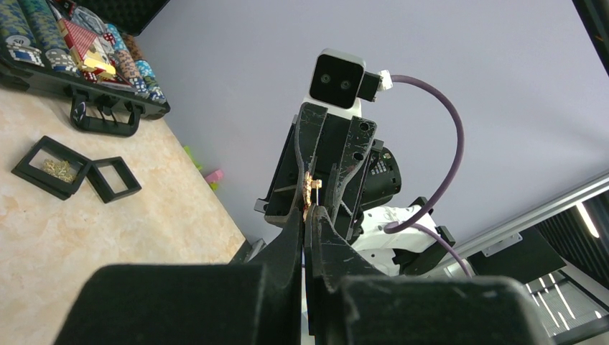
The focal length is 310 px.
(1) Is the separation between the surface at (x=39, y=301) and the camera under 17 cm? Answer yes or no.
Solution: no
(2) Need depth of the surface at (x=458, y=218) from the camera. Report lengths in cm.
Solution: It's roughly 81.9 cm from the lens.
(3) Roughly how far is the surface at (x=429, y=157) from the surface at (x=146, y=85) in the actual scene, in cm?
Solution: ~69.1 cm
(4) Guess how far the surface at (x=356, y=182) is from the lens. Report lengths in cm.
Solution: It's 24.5 cm away.
